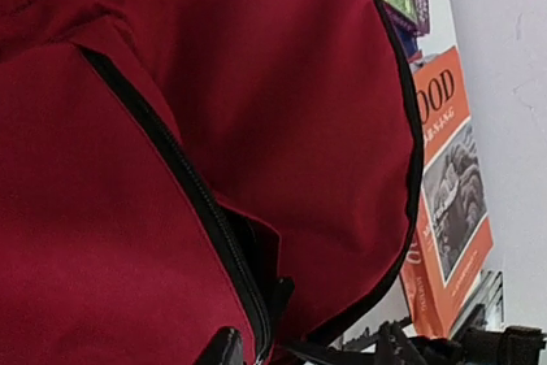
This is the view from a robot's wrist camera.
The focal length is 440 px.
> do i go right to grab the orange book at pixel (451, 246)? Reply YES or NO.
YES
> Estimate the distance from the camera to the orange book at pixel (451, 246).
43.3 cm
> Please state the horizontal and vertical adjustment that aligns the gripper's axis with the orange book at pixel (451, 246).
14.1 cm to the right / 22.0 cm down
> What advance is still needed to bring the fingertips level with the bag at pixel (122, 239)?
5.0 cm
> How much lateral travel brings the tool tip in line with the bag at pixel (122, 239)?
7.0 cm to the left
